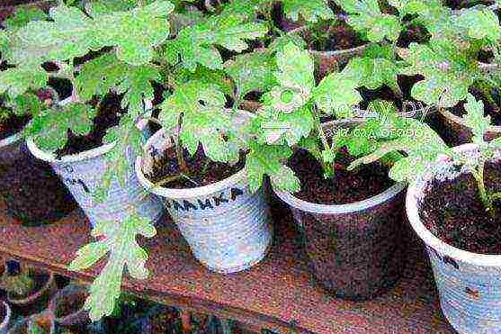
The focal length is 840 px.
**Question:** Work out how far the ribbed plastic cup at (484, 277) is from the camera's viewpoint. [centimeters]
**Answer:** 40.5 cm

**Question:** I need to know if the plant stem at (481, 185) is closer than 30 cm to the camera.
**Answer:** no

**Question:** Could you check if the potted seedling at (496, 213) is closer to the camera than 100 cm?
**Answer:** yes

**Question:** distance from camera to the spot at pixel (203, 291) in centimeters?
**Answer:** 51.2 cm

**Question:** What's the depth to the spot at pixel (368, 224) in centimeters?
**Answer:** 44.8 cm

**Question:** Give me the range from the camera to the spot at pixel (352, 228). [centimeters]
**Answer:** 44.6 cm

